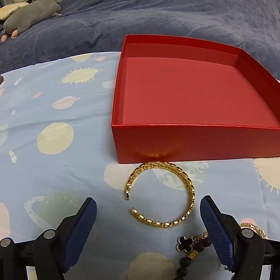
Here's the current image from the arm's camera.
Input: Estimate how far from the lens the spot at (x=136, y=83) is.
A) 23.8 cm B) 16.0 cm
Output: A) 23.8 cm
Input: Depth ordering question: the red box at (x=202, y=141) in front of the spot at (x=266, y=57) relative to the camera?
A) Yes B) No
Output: A) Yes
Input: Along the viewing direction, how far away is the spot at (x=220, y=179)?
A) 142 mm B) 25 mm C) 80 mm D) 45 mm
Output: A) 142 mm
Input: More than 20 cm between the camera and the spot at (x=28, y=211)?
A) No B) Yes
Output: A) No
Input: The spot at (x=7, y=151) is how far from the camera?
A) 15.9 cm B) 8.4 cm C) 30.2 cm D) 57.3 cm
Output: A) 15.9 cm
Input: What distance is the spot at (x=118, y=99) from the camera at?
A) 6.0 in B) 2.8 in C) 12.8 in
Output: A) 6.0 in
